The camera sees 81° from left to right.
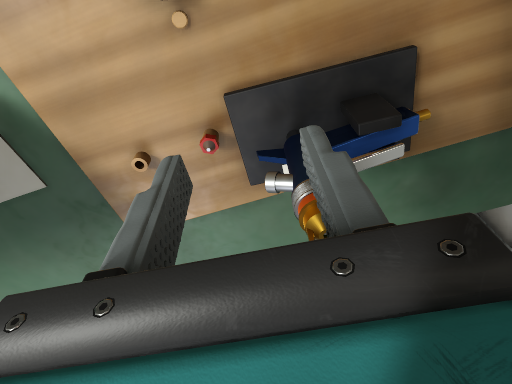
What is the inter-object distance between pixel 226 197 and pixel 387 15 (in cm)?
27.1

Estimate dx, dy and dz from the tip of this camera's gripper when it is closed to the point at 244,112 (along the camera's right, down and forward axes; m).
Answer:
(-0.006, -0.070, 0.176)

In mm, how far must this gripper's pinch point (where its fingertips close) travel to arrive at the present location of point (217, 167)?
233

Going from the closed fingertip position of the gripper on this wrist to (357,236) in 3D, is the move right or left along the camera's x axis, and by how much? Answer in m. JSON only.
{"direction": "right", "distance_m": 0.028}

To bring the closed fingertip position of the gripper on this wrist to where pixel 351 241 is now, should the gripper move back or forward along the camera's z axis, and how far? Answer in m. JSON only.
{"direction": "back", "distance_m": 0.088}

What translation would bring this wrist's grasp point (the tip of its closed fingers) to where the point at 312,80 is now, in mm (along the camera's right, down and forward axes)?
(65, -98, 159)

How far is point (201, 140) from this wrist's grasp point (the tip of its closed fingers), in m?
0.20

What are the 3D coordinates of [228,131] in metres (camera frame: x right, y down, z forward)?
(-0.032, -0.071, 0.353)

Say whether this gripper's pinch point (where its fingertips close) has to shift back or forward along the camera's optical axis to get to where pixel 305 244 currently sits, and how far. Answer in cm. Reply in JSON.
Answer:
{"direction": "back", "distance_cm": 8.6}

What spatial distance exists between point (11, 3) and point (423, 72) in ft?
1.33

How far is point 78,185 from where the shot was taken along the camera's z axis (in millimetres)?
402

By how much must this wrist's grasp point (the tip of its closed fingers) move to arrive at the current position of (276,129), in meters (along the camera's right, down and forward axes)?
(0.030, -0.054, 0.189)

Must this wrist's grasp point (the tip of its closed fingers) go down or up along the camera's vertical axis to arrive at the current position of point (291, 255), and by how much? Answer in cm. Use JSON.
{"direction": "down", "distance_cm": 3.1}

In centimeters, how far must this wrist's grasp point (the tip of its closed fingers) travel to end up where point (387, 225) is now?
8.7

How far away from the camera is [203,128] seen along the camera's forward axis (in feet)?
1.15

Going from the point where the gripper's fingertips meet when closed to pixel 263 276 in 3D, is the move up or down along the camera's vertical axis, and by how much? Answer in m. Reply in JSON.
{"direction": "down", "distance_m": 0.034}

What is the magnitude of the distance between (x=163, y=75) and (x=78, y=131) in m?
0.12

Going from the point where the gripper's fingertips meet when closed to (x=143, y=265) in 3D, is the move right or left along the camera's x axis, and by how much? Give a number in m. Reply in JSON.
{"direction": "left", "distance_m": 0.028}

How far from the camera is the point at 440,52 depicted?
0.31m

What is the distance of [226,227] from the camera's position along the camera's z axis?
457 millimetres
